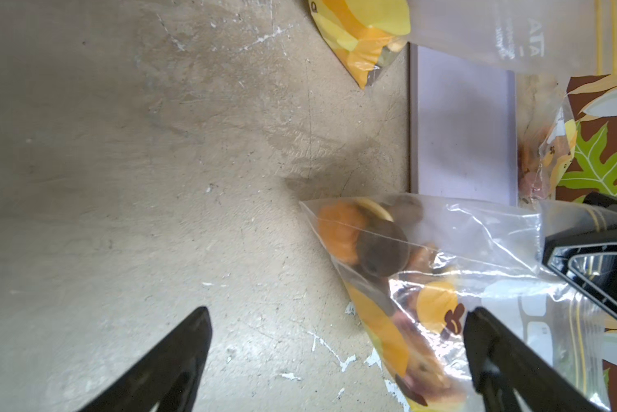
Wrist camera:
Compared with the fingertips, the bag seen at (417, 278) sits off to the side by 4 cm right.
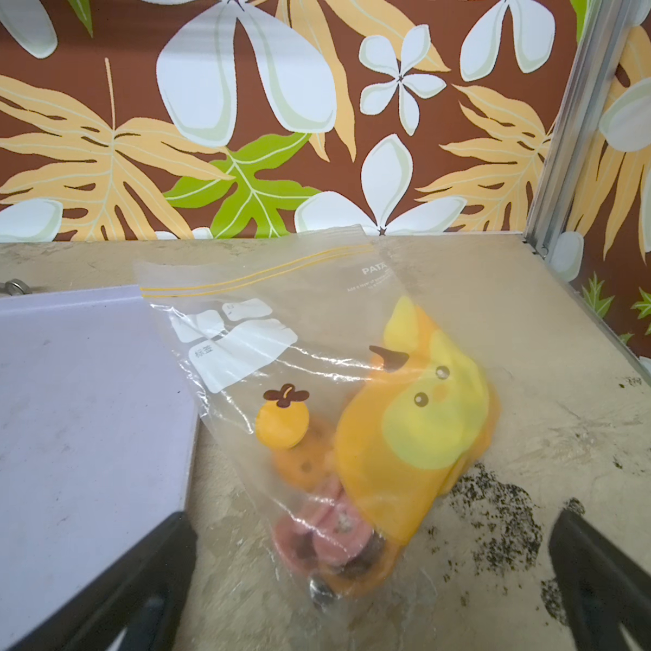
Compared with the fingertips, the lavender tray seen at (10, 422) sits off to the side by 23 cm left.
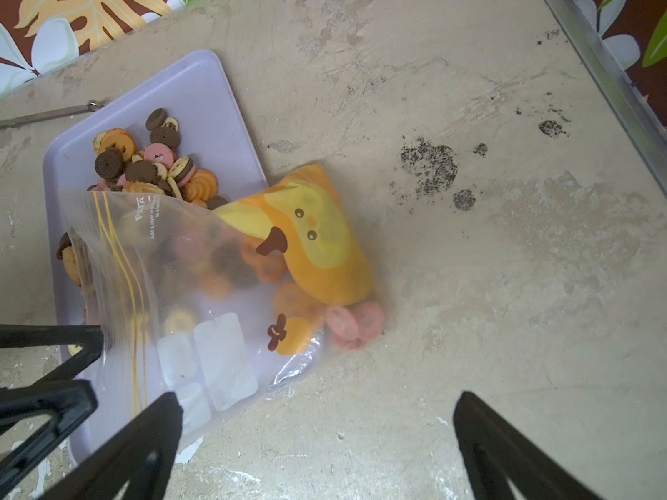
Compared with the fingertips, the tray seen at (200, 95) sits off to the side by 15 cm left.
